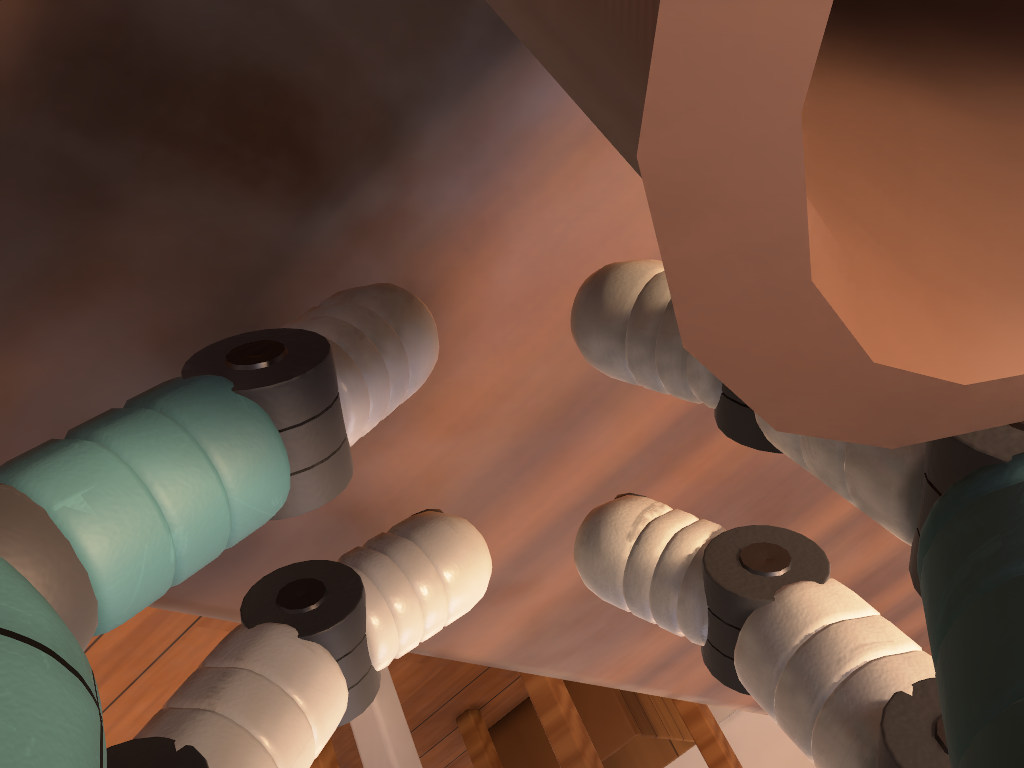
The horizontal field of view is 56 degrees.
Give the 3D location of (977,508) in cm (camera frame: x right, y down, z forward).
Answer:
(3.4, 0.9, 7.1)

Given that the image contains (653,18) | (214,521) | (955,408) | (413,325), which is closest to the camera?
(653,18)

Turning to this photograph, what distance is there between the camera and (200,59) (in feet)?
0.381

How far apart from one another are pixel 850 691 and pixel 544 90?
89 millimetres

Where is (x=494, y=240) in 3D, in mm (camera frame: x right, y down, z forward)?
(-3, -23, 155)

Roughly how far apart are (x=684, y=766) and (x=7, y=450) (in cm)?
269.5

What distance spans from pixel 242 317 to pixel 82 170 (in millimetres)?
33

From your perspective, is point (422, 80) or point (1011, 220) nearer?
point (1011, 220)

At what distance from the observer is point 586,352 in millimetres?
123

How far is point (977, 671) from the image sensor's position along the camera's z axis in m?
0.060

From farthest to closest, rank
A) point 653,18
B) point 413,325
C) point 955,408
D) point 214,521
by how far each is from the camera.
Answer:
point 413,325
point 214,521
point 955,408
point 653,18

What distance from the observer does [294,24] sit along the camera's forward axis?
0.386 feet

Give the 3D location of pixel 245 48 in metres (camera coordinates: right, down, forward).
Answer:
(-0.033, -0.041, 0.117)

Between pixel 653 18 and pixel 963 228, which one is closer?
pixel 653 18

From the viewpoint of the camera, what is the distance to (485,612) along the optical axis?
0.788ft

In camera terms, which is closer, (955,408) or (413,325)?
(955,408)

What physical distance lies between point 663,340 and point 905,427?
1.94 inches

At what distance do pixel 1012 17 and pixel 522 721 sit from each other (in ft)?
7.377

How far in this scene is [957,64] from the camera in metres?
0.084

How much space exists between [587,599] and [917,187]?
0.644 ft

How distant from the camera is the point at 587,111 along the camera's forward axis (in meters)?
0.060

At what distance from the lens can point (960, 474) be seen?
3.04 inches

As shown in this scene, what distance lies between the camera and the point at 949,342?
6.3 centimetres
